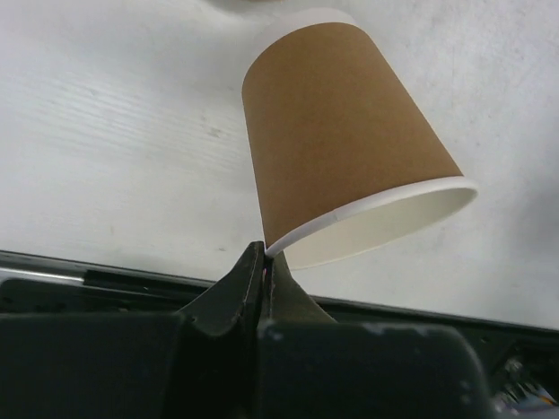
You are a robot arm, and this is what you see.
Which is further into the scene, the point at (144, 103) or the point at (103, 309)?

the point at (103, 309)

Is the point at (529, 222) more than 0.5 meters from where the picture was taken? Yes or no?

no

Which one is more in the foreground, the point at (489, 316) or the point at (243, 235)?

the point at (243, 235)

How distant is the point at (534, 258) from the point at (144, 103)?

around 0.447 meters

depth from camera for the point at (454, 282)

around 0.402 meters

